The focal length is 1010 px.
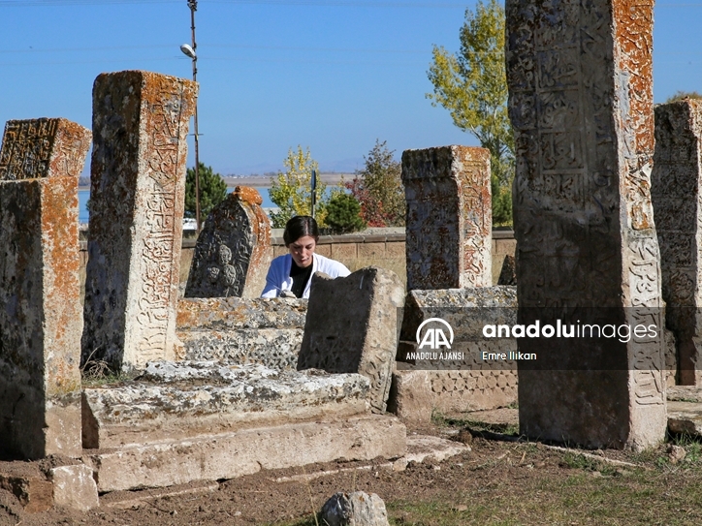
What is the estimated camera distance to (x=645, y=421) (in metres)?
6.28

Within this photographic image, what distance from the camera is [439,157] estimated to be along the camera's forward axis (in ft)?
40.0

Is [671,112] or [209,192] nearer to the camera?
[671,112]

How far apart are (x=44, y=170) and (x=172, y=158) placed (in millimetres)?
1559

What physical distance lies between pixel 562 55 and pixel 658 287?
1558 millimetres

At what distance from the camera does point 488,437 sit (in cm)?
676

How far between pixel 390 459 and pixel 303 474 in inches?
26.8

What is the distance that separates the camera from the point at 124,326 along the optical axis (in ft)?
28.9

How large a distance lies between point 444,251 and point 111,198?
470cm

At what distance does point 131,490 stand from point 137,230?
4075mm

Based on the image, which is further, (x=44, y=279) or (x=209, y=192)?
(x=209, y=192)

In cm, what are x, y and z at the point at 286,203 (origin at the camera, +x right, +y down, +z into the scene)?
(-255, -233, 3955)

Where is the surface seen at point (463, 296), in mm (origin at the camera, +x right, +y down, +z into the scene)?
(971, 291, 8690)

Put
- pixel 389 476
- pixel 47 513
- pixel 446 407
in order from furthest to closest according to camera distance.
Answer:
pixel 446 407, pixel 389 476, pixel 47 513

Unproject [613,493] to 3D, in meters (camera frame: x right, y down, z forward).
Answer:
(1.37, 1.21, 5.35)

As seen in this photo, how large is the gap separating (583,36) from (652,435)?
2.51 metres

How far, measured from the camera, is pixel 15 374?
5.17 metres

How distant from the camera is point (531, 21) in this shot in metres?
6.43

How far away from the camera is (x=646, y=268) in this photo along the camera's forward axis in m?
6.19

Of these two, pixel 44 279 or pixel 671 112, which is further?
pixel 671 112

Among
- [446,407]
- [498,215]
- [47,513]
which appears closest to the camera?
[47,513]

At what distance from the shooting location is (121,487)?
5.09 metres

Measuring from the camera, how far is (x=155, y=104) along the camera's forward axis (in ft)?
29.6
